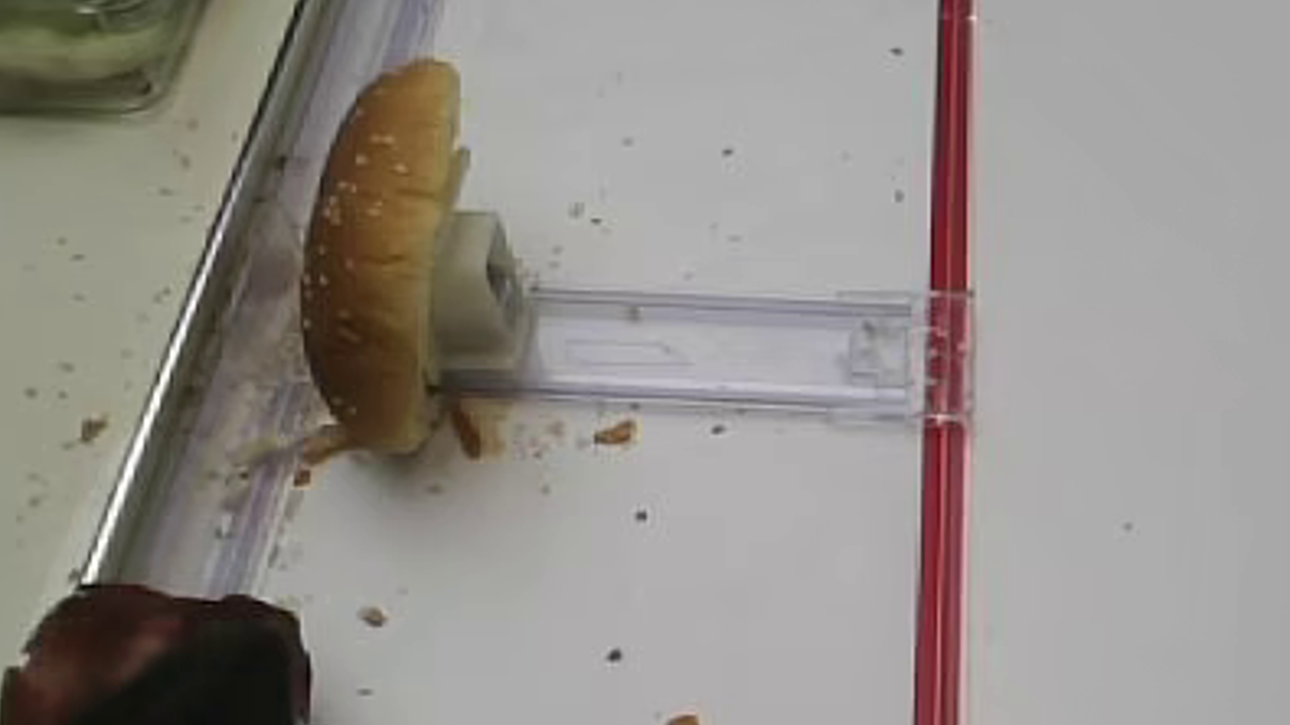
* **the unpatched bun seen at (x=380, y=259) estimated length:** 3.4 inches
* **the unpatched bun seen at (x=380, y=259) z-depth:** 13.2 inches
